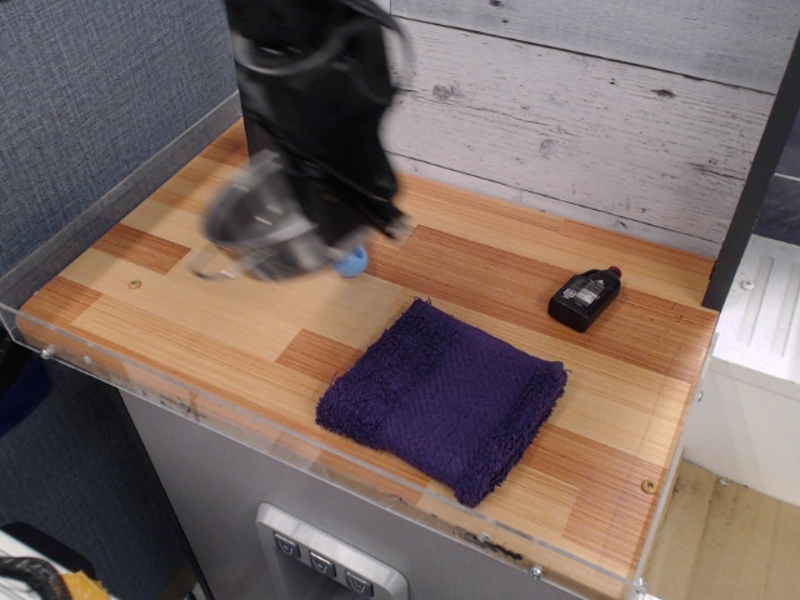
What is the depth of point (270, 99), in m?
0.295
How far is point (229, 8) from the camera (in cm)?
25.8
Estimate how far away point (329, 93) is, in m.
0.288
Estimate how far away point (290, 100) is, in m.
0.279
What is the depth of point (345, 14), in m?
0.278
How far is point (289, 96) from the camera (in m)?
0.277
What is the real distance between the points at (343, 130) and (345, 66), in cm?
2.9
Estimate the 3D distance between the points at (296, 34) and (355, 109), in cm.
5.1
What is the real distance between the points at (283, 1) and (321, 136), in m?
0.063
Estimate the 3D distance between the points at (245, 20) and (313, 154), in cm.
5.9
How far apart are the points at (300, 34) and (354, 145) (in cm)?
5.4
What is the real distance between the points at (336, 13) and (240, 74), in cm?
8.6
